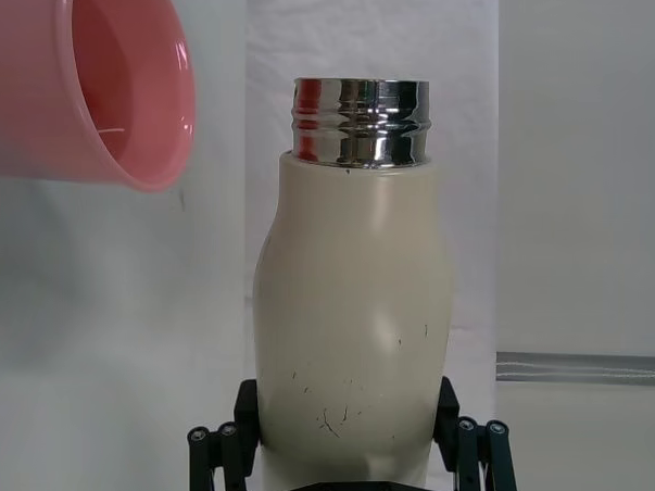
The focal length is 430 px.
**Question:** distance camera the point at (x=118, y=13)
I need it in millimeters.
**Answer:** 136 millimeters.

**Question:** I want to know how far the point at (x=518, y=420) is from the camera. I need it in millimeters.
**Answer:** 754 millimeters.

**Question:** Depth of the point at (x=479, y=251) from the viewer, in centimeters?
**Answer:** 53.4 centimeters.

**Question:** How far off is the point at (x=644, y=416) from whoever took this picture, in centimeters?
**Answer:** 73.3 centimeters.

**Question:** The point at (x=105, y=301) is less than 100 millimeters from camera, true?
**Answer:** No.

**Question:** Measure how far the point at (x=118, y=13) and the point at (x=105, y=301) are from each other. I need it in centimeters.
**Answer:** 15.9 centimeters.

